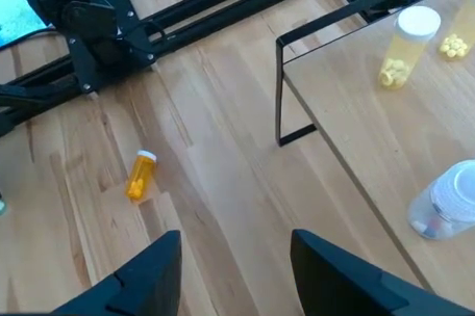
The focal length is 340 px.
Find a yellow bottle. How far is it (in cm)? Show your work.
Location: (146, 158)
Endpoints: (132, 200), (149, 152)
Size in the image = √((149 - 132)² + (200 - 152)²) = 51 px
Actual size ≈ 6.7 cm
Depth = focal length × actual size / size in the image = 340 × 6.7 / 51 = 44.7 cm
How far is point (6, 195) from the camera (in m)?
0.49
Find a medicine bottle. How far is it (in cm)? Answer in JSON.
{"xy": [470, 18], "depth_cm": 25.0}
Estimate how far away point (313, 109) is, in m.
0.29
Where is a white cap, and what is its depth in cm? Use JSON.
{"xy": [419, 20], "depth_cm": 23.0}
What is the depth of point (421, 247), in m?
0.23
